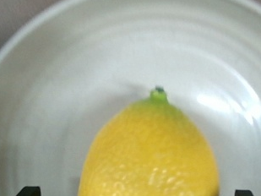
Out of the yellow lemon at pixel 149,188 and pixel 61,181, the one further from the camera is pixel 61,181.
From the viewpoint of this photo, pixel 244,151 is 17 centimetres away.
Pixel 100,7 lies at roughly 16 centimetres from the camera.
